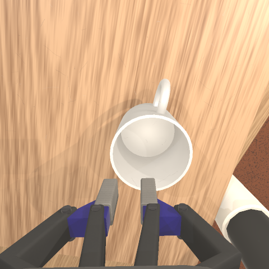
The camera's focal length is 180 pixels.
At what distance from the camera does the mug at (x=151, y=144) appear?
Close to 0.283 metres.
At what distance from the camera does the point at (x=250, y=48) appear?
Close to 0.243 metres.
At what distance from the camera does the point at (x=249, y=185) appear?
Close to 1.120 metres.
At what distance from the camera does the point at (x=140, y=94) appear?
Close to 0.265 metres.
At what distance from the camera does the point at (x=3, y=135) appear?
Close to 0.289 metres.
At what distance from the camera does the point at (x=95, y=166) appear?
Close to 0.301 metres.
